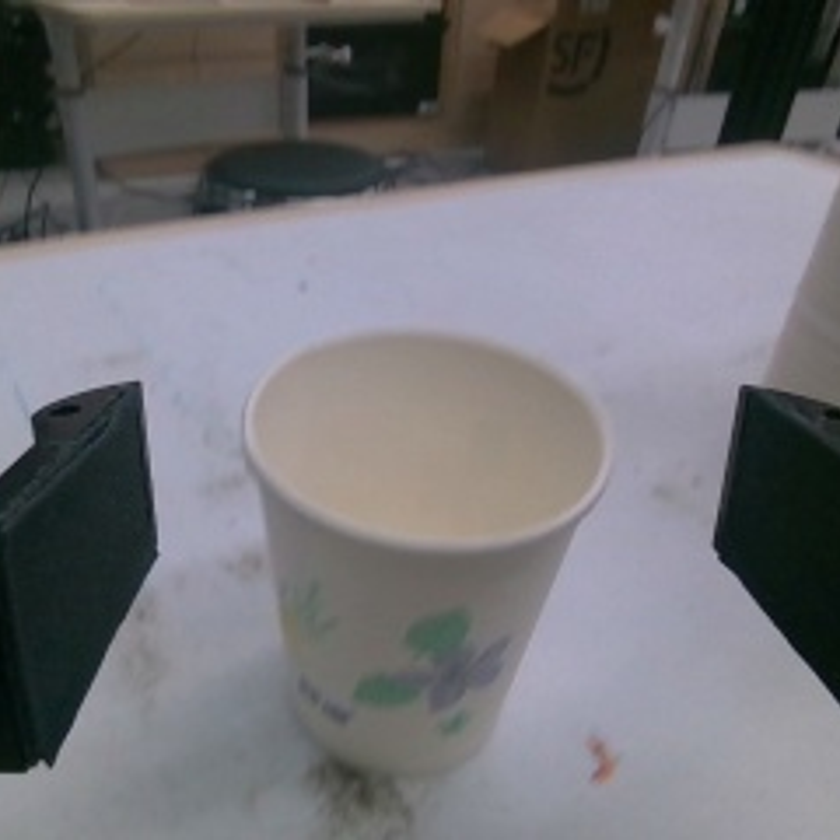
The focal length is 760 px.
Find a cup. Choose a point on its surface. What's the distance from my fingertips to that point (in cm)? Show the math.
Where the fingertips would meet: at (432, 469), depth ≈ 11.4 cm
Cup: at (425, 446), depth ≈ 18.5 cm
Ahead = object depth − fingertip depth = 18.5 − 11.4 = 7.1 cm
Right of the fingertips ≈ 0.4 cm
Down from the fingertips ≈ -0.1 cm
Total distance = √(ahead² + right² + down²) = √(7.1² + 0.4² + (-0.1)²) = 7.1 cm
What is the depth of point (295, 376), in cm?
16.5
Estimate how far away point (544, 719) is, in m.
0.188
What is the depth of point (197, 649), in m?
0.200
